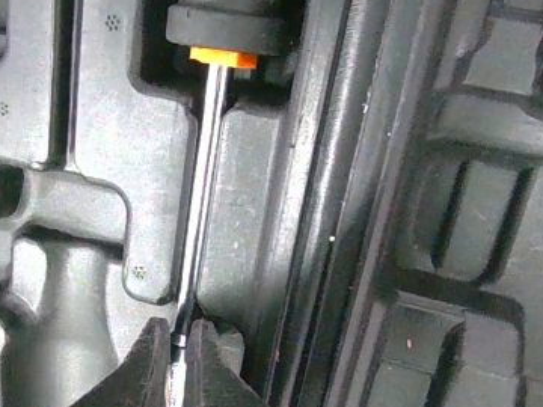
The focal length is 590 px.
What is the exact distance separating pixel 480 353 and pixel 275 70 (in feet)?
0.216

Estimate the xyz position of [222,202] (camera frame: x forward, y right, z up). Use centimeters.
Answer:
(11.7, -1.0, 0.0)

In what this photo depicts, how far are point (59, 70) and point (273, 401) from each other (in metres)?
0.083

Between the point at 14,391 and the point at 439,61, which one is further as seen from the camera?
the point at 14,391

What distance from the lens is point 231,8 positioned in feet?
0.347

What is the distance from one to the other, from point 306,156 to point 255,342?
0.042 m

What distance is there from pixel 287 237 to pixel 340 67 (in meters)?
0.032

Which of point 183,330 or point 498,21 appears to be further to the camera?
point 183,330

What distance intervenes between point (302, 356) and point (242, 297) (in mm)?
17

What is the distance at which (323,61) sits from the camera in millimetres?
103

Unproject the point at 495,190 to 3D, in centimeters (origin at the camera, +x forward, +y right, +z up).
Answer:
(10.9, 3.9, 0.2)

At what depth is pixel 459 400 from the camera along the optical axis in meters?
0.113

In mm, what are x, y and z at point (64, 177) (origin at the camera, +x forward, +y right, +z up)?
(136, -49, 6)

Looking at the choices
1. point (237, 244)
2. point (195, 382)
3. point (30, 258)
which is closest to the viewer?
point (195, 382)

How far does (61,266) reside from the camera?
0.141 meters

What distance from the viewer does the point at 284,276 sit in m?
0.115

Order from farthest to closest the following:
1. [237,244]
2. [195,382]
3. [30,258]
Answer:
1. [30,258]
2. [237,244]
3. [195,382]

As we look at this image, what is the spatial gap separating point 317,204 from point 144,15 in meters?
0.048

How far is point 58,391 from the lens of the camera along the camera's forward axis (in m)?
0.154

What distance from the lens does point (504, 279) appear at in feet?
0.367

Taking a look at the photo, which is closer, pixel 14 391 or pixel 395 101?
pixel 395 101

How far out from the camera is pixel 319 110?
0.346ft

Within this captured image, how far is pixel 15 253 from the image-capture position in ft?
0.467
